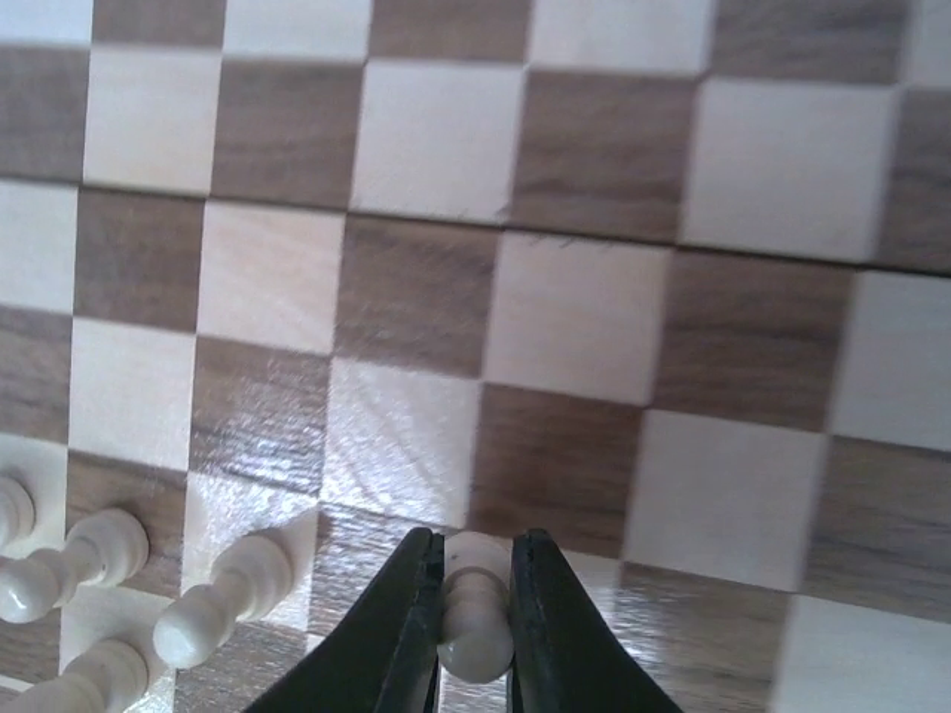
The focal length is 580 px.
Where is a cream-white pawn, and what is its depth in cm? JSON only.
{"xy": [253, 575], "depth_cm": 11.4}
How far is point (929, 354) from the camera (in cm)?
9.5
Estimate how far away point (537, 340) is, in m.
0.11
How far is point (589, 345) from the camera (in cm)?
10.6
